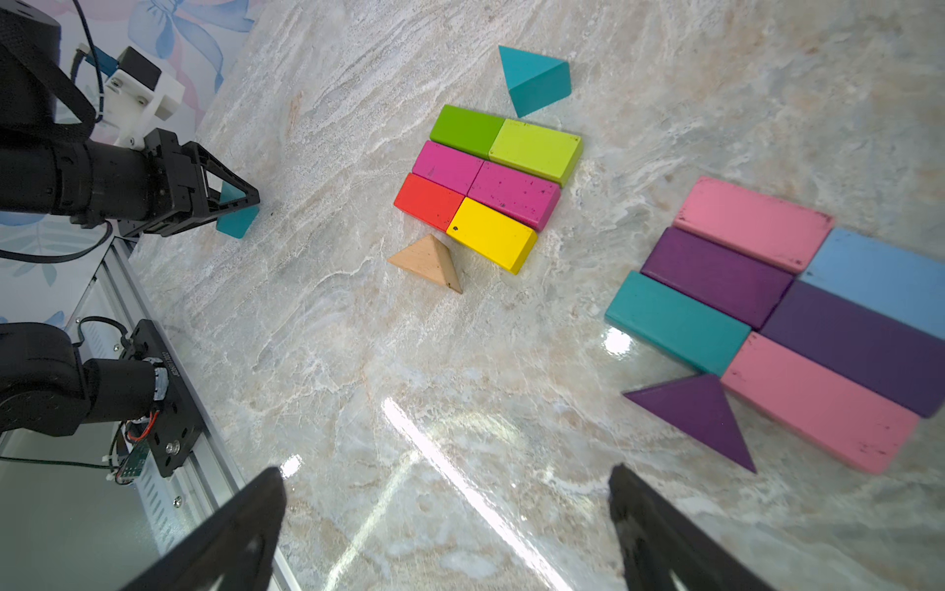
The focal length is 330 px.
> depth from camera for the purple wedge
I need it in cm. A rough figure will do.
~16 centimetres
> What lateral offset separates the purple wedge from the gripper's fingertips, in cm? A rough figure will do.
12 centimetres right
